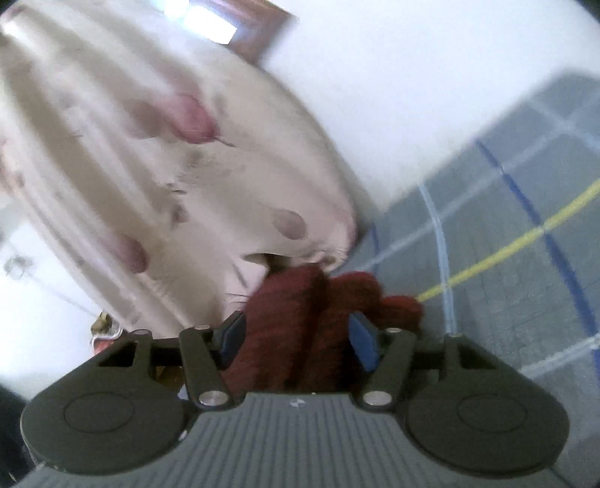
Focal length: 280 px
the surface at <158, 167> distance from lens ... 473mm
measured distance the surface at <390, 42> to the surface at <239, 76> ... 227mm
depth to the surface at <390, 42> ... 277mm
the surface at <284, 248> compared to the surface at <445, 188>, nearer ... the surface at <445, 188>
